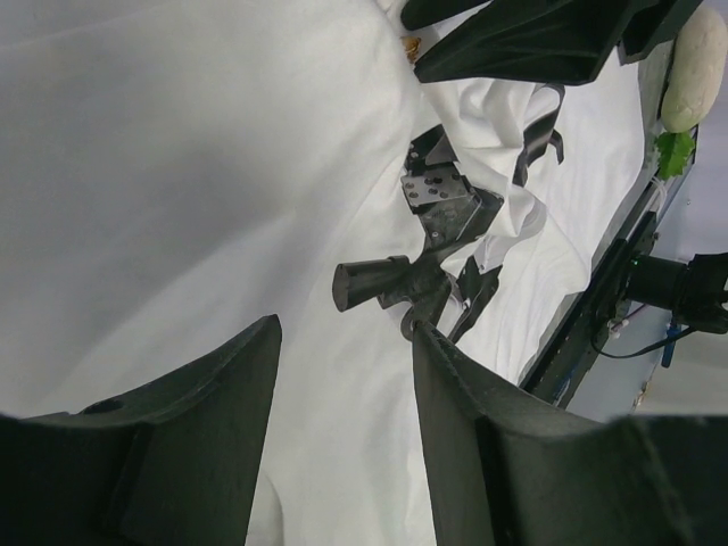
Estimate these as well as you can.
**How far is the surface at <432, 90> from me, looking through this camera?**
Estimated at 230mm.

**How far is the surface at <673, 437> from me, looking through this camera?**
Estimated at 33mm.

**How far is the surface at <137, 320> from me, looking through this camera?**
Estimated at 162mm.

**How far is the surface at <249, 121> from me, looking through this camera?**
Estimated at 176mm.

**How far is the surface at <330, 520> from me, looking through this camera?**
Estimated at 269mm.

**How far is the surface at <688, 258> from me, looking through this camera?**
Estimated at 847mm.

